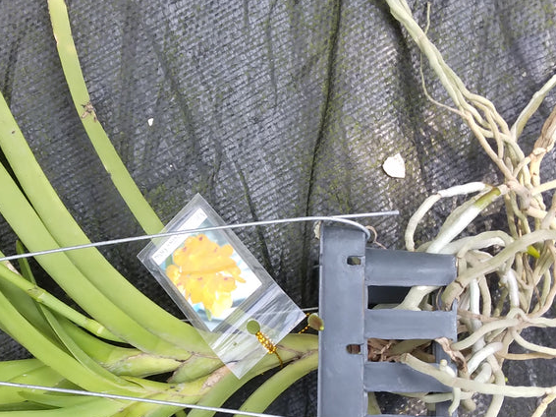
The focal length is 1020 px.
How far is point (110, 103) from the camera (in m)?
0.457
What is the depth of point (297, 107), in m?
0.456
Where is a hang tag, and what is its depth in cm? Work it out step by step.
Location: (221, 287)
Opposite edges: (170, 221), (271, 349)
Size in the image = √((271 − 170)² + (349 − 221)²) = 163 px
Real size ≈ 6.8 cm
Depth = focal length × real size / size in the image = 1020 × 6.8 / 163 = 42.6 cm
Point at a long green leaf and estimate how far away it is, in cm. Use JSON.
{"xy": [35, 180], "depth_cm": 41.4}
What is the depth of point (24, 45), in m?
0.459
